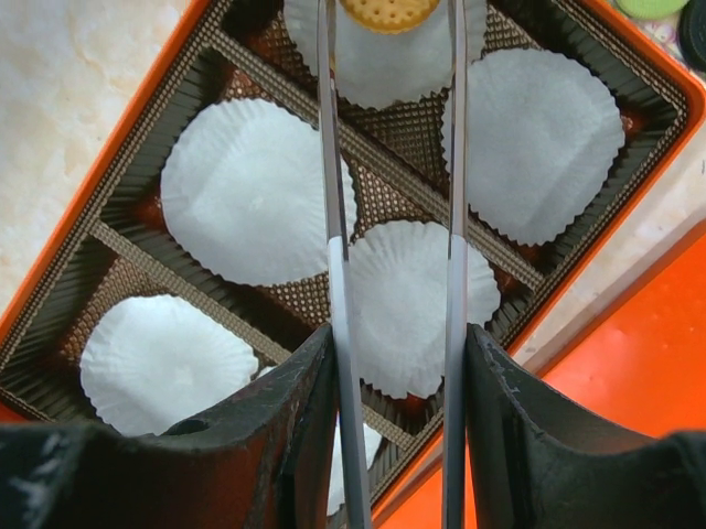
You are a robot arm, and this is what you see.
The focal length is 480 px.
Q1. Tool tip moves 30 millimetres along its heading. Still short of the orange box at (21, 300) afterwards?
A1. yes

Q2. Should the hand be moved left or right to match up with the orange box at (21, 300)?
A2. left

